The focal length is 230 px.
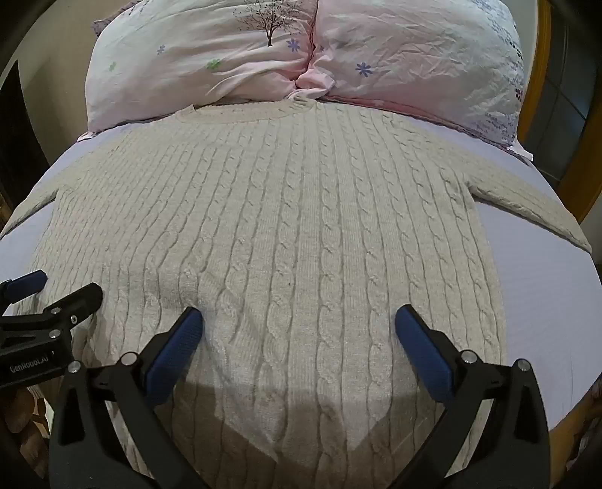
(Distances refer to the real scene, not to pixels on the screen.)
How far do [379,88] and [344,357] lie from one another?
0.353 metres

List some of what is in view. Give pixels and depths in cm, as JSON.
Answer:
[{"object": "sweater", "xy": [286, 226], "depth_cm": 15.2}]

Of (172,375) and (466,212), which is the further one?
(466,212)

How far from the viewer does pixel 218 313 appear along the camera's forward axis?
115 millimetres

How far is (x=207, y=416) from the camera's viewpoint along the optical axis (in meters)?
0.083

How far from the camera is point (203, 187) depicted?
0.584 feet

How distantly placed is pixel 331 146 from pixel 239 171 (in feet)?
0.303

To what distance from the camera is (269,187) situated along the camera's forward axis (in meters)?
0.176

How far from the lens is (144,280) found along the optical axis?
121 mm

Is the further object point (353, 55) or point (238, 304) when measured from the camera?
point (353, 55)

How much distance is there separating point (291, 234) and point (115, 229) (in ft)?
0.497

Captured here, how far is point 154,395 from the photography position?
5.7 cm

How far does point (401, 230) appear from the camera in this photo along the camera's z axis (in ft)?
0.488

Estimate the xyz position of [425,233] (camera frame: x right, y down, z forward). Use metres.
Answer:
(0.089, -0.010, 0.148)

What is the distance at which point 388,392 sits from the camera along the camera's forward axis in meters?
0.091

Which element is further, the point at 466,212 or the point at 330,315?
the point at 466,212

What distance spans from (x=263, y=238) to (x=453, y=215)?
0.492 ft

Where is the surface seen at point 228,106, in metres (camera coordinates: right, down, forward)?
(-0.110, -0.214, 0.293)
